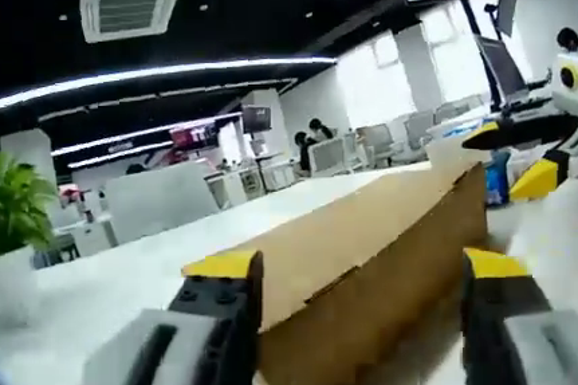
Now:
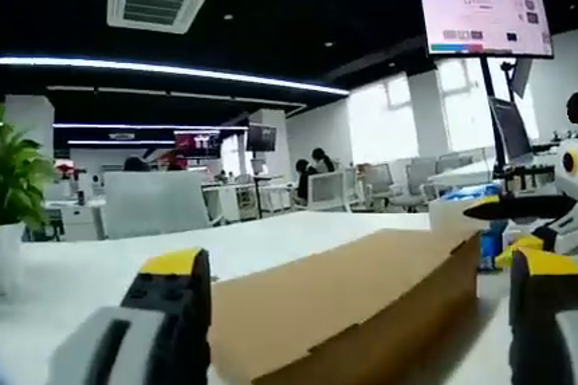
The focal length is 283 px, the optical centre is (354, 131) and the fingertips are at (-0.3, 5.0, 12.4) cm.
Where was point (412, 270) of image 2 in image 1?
[413, 208]
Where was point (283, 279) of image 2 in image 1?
[286, 236]
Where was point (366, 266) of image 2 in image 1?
[366, 209]
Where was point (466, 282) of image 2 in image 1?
[474, 218]
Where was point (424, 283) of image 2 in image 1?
[427, 219]
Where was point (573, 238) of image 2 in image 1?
out of view
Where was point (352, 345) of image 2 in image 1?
[353, 293]
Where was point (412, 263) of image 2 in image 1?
[413, 202]
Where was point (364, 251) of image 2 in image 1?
[365, 197]
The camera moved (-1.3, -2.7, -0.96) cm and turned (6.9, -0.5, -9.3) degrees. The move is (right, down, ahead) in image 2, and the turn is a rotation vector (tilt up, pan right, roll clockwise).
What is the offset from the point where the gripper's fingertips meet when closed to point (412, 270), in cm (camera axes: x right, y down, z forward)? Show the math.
Same point in image 1: (413, 208)
Lens distortion: too large to triangulate
Estimated depth ≈ 23.1 cm
Right of the camera ≈ 5.2 cm
Down from the camera ≈ 12.6 cm
From the fingertips = (right, down, depth) - fingertips = (5.2, 12.6, 23.1) - (-0.3, 5.0, 12.4) = (5.5, 7.6, 10.7) cm
Is that point where the fingertips would close? no
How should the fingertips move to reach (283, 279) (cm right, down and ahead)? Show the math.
Same point in image 1: (286, 236)
Lens distortion: too large to triangulate
Estimated depth ≈ 23.9 cm
Right of the camera ≈ -6.9 cm
Down from the camera ≈ 14.3 cm
From the fingertips = (right, down, depth) - fingertips = (-6.9, 14.3, 23.9) - (-0.3, 5.0, 12.4) = (-6.6, 9.3, 11.5) cm
Is that point where the fingertips would close? no
